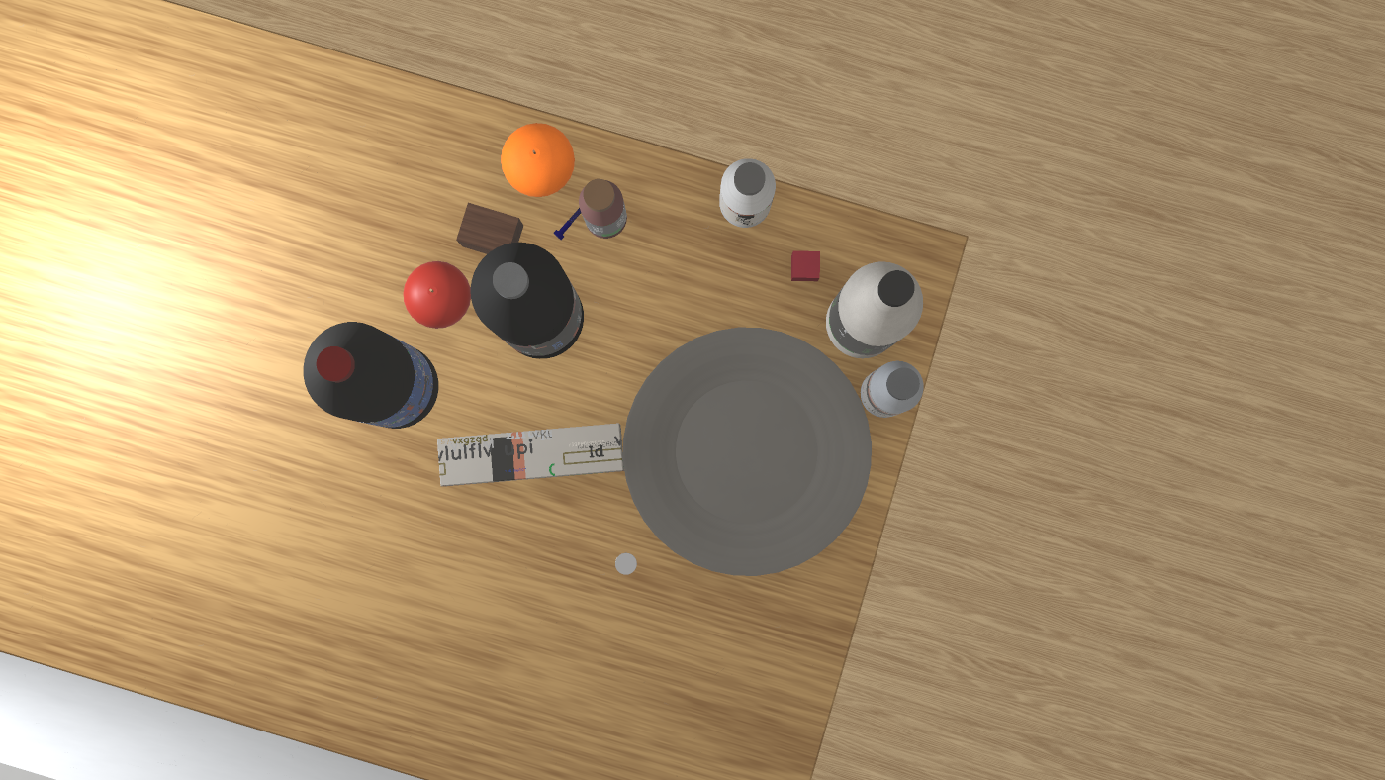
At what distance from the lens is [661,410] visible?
69.13 inches

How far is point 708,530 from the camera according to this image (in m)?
1.752

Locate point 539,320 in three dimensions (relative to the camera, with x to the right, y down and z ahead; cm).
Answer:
(-13.6, -6.2, 152.3)

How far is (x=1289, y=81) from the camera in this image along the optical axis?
2.669 meters

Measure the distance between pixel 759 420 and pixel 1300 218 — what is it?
4.220 ft

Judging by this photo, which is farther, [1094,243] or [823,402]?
[1094,243]

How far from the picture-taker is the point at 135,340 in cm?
177.2

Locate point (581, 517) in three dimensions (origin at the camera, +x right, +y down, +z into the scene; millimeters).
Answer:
(-115, 131, 1761)

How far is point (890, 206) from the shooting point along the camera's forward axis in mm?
2656

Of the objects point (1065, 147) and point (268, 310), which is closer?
point (268, 310)

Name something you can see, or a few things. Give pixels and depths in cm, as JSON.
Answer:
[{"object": "bottle", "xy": [874, 310], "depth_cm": 154.1}, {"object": "cube", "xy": [805, 265], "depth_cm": 174.9}]

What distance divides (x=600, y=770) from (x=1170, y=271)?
1359 millimetres

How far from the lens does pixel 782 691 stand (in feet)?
5.745

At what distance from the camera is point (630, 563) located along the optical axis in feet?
5.763

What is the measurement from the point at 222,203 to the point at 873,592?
1245 mm

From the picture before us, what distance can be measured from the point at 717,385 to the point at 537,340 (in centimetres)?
25.8

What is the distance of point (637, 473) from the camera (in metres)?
1.745
